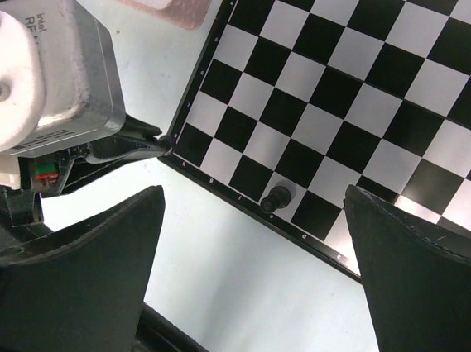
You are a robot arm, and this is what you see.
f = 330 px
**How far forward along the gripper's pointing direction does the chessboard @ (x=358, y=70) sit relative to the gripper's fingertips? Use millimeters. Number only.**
125

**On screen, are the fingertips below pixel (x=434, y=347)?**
no

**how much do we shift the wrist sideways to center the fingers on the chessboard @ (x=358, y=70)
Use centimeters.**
right by 7.9

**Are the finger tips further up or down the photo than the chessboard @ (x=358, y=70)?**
down

